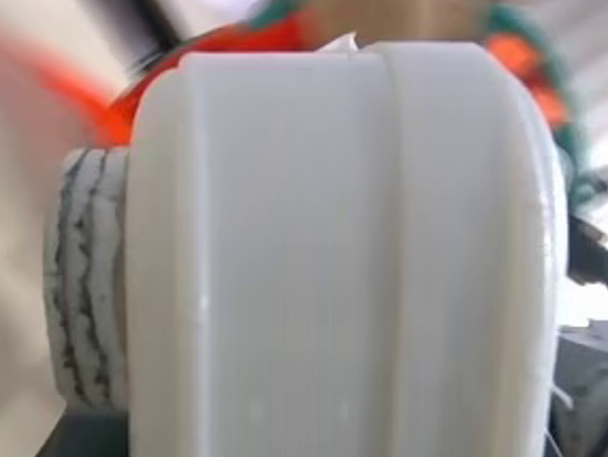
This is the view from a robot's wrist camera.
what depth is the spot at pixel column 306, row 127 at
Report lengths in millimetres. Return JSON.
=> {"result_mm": 62}
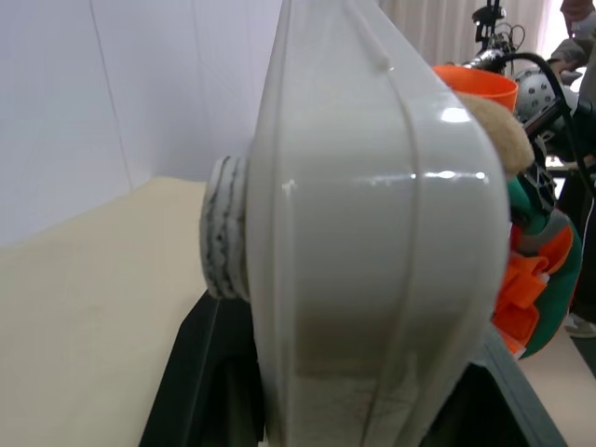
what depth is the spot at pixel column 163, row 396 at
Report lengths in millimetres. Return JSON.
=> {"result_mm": 56}
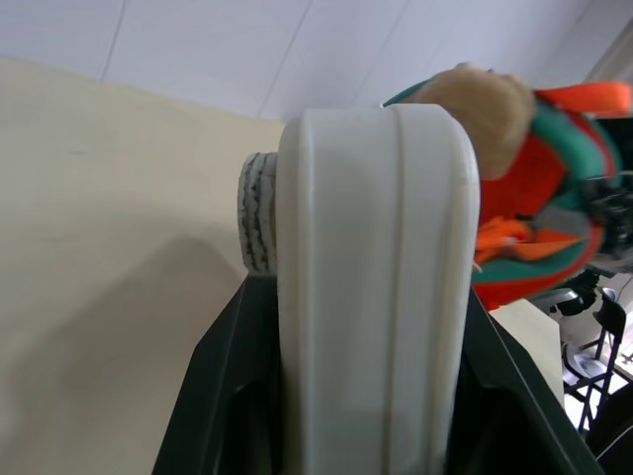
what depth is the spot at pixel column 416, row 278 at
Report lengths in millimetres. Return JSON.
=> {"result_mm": 60}
